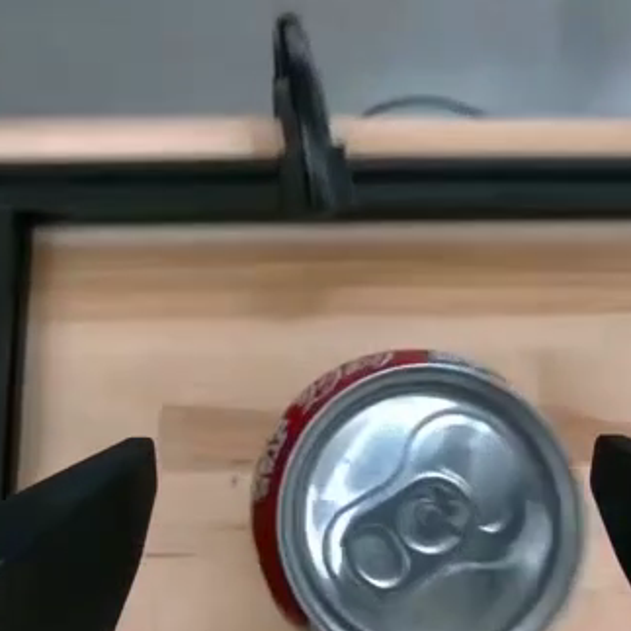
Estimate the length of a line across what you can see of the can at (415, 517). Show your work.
Physical size ≈ 5.8 cm
Opposite edges: (252, 517), (581, 517)
Size in the image = 581 − 252 = 329 px
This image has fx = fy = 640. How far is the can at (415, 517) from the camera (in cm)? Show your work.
Distance from the camera = focal length × physical size / size in the image = 640 × 5.8 / 329 = 11.3 cm
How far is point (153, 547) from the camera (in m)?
0.223
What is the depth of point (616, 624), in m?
0.223
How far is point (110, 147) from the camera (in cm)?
24.5
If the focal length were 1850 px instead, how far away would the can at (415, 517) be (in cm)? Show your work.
Distance from the camera = focal length × physical size / size in the image = 1850 × 5.8 / 329 = 32.6 cm
